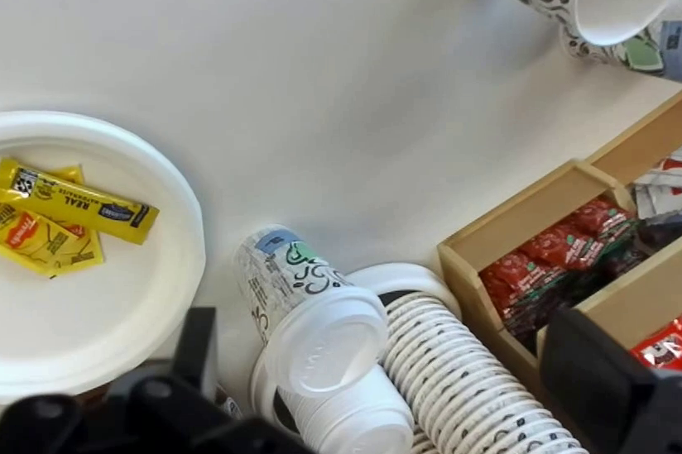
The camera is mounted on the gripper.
the cup seen at (317, 316) distance from viewpoint (inches) ... 15.2
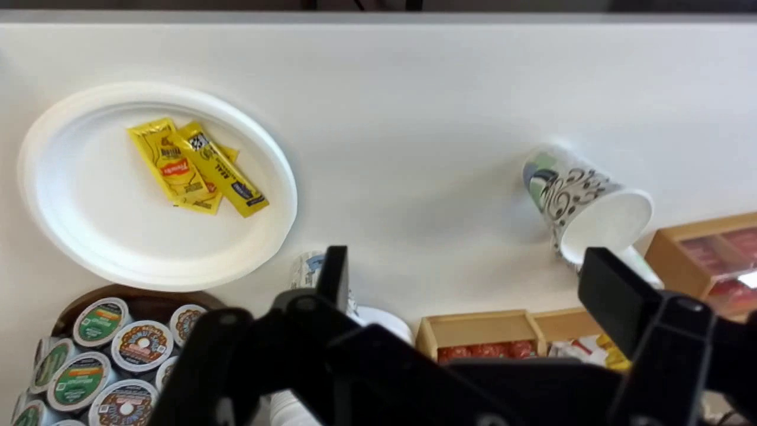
the cup seen at (595, 210) distance from viewpoint (inches) ... 14.8
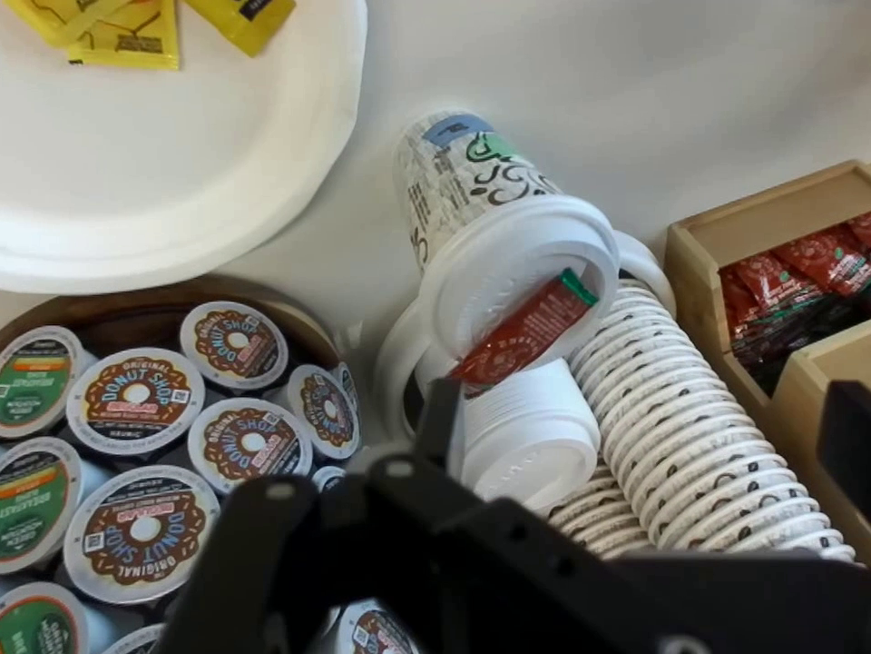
the plate seen at (121, 173) distance from viewpoint (inches) ... 11.5
